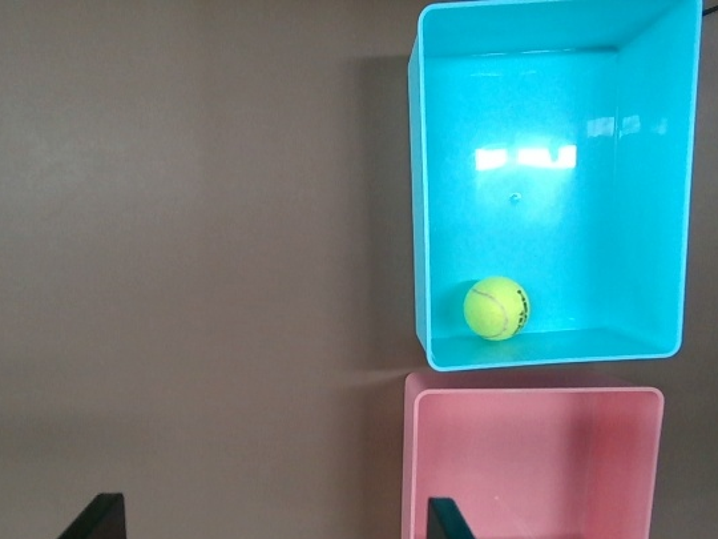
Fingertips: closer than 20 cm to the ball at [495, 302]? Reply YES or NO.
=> NO
